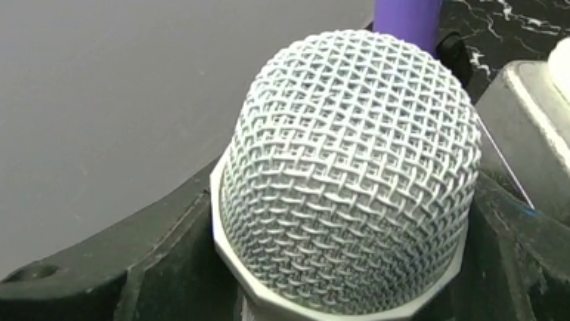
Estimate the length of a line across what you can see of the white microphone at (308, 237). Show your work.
Actual size ≈ 4.3 cm
Opposite edges: (214, 237), (464, 237)
Size in pixels = 464 − 214 = 250 px
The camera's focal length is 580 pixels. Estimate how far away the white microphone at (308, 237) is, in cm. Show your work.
Depth = focal length × actual size / size in pixels = 580 × 4.3 / 250 = 10.0 cm
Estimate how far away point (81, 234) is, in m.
0.607
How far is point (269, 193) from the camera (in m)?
0.095
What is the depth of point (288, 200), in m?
0.093
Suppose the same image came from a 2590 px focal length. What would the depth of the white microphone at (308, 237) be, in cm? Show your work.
Depth = focal length × actual size / size in pixels = 2590 × 4.3 / 250 = 44.5 cm
